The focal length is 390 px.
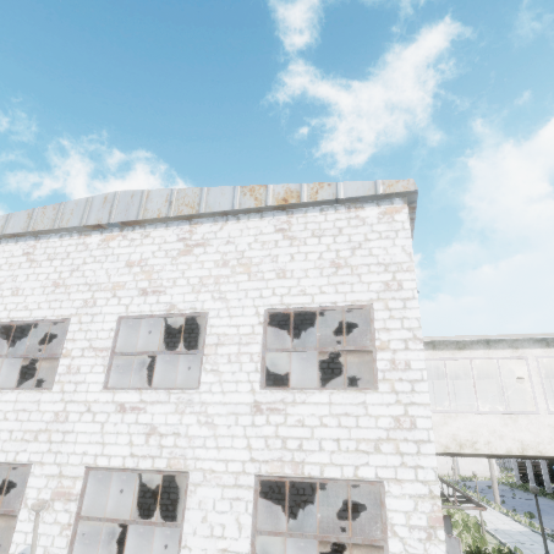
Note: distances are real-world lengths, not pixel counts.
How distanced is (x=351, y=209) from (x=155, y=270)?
615cm

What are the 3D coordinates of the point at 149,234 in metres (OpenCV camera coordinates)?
(-4.07, -1.38, 12.68)

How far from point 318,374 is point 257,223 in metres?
9.75

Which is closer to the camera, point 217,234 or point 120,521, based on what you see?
point 120,521

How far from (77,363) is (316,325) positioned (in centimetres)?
1133

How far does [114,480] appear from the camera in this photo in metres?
19.3

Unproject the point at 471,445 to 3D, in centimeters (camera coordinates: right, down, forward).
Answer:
(521, 451, 1037)

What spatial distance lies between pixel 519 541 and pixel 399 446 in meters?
20.6

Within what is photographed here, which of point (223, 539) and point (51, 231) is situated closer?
point (223, 539)

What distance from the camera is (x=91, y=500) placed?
19219 millimetres

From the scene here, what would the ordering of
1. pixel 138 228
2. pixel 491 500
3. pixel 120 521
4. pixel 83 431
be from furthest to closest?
pixel 491 500 > pixel 138 228 > pixel 83 431 > pixel 120 521

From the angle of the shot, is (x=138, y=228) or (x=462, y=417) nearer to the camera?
(x=462, y=417)

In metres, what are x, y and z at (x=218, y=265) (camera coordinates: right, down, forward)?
(-1.71, -0.32, 11.54)

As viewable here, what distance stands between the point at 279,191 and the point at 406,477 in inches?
317

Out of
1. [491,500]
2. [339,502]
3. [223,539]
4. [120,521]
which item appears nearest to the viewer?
[223,539]

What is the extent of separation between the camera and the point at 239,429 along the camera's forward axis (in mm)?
9531

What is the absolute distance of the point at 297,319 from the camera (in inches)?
793

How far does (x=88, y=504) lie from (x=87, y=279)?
13013 mm

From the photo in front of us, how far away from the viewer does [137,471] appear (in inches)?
386

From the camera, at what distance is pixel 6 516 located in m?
18.6

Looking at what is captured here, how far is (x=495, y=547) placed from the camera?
19427 mm

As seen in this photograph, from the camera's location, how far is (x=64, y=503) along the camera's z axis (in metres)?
9.93

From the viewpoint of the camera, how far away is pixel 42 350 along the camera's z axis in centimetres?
2099
